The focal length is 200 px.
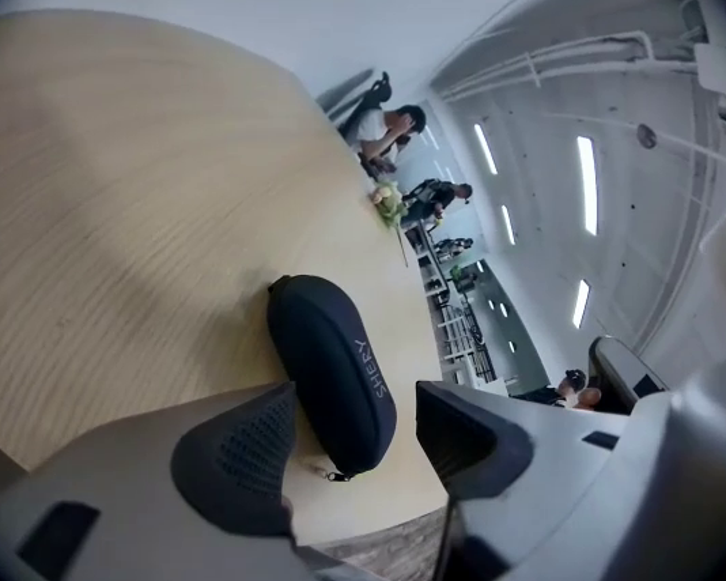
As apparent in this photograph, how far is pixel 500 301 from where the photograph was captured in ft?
14.831

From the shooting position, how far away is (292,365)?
135 mm

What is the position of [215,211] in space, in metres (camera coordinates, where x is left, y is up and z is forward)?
(0.121, 0.064, 0.140)

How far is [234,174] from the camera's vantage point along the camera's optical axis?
171 millimetres

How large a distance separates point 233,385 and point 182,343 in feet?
0.130

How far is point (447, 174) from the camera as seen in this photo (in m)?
4.423

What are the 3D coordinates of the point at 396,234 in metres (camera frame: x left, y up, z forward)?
(-0.131, 0.218, 0.779)

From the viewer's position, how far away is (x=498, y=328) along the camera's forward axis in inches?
172.54

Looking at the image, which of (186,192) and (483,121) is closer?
(186,192)

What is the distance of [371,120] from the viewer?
1.116 meters

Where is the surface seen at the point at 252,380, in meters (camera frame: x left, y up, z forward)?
(0.074, -0.061, 0.122)

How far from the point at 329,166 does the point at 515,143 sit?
17.418 feet

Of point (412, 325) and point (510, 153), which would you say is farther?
point (510, 153)

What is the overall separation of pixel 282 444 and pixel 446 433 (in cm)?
6.7

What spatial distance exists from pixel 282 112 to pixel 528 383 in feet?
17.738

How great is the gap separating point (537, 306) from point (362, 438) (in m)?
5.410

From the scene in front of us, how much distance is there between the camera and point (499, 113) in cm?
299.7

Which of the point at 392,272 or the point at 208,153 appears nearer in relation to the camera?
the point at 208,153

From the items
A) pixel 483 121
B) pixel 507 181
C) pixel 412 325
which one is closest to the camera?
pixel 412 325

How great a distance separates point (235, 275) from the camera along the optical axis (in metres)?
0.141

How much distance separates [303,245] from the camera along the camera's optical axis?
235 mm

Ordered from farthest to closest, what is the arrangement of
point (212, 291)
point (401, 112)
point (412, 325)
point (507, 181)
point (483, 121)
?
1. point (507, 181)
2. point (483, 121)
3. point (401, 112)
4. point (412, 325)
5. point (212, 291)

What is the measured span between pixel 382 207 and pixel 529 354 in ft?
16.143
